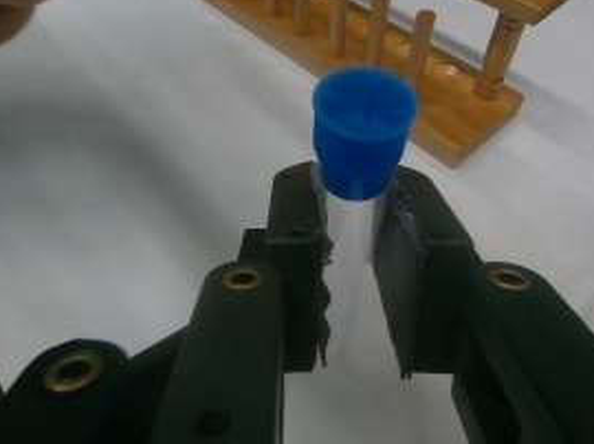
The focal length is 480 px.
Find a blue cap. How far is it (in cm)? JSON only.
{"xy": [364, 130], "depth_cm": 6.0}
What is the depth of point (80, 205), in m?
0.25
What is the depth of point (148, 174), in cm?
26.3
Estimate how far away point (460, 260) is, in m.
0.07
